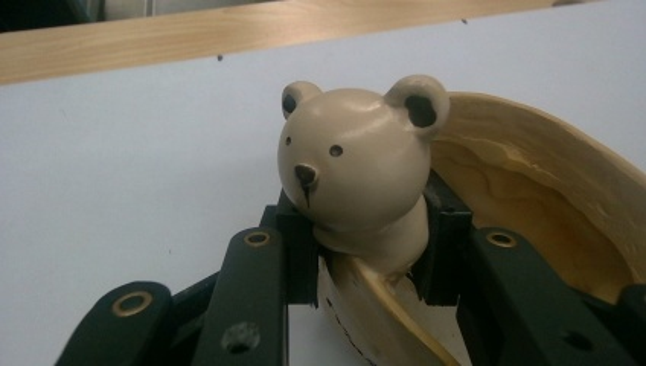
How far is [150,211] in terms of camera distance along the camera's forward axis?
16.9 centimetres

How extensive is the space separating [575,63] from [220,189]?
273 millimetres

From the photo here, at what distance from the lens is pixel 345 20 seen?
30.6 cm

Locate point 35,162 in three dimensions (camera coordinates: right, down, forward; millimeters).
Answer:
(-161, -12, 184)

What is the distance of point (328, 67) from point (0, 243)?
0.209 meters

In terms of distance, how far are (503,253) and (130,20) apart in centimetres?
35.5

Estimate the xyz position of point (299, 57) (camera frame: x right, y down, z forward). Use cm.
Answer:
(-1.8, -9.3, 24.3)

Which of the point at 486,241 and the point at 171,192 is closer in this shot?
the point at 486,241

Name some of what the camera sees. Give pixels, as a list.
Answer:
- round wooden cup (534,176)

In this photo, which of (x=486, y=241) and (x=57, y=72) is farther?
(x=57, y=72)

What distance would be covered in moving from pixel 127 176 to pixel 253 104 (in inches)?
3.36

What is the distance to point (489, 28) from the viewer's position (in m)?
0.271

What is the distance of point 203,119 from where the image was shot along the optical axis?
205 mm

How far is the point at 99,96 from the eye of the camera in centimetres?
21.4

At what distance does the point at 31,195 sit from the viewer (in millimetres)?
171

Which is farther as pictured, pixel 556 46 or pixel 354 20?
pixel 354 20

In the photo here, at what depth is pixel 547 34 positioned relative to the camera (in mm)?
268

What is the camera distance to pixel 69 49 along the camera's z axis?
10.78 inches
